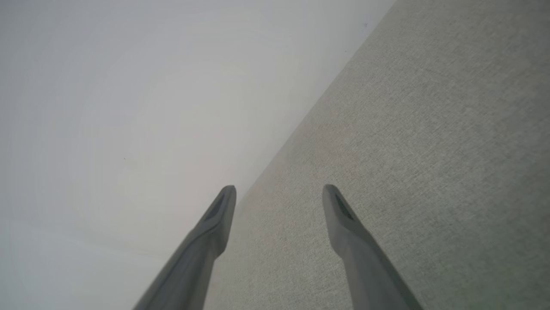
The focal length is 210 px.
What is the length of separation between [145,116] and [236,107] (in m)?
0.252

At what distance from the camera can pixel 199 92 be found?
541mm

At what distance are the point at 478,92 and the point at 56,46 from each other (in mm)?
771

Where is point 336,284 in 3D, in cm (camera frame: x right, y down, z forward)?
(5.5, 11.5, 18.5)

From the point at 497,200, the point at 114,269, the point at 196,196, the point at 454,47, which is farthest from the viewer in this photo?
the point at 114,269

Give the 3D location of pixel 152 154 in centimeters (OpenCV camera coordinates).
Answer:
(-36.6, 0.3, 63.7)

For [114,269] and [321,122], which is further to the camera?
[114,269]

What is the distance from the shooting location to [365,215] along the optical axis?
18.6 cm

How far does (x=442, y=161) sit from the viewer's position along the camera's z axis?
0.149 metres

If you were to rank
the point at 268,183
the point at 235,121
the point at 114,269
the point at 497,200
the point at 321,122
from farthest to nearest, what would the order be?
the point at 114,269 → the point at 235,121 → the point at 268,183 → the point at 321,122 → the point at 497,200

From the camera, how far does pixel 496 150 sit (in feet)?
0.405

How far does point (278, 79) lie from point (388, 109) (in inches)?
14.15

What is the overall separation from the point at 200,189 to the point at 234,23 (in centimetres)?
50.4

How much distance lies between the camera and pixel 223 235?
84 millimetres

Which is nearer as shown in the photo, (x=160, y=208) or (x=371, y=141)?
(x=371, y=141)

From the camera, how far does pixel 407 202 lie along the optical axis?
0.160 metres

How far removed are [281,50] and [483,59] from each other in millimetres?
407

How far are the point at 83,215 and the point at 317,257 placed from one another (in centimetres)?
93.4

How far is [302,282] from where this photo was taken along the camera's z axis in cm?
22.1

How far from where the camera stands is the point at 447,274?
12.4 cm

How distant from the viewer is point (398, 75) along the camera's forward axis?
0.223m

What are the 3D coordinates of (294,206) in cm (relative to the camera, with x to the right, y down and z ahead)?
(2.8, 7.1, 28.6)

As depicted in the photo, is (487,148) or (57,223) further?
(57,223)
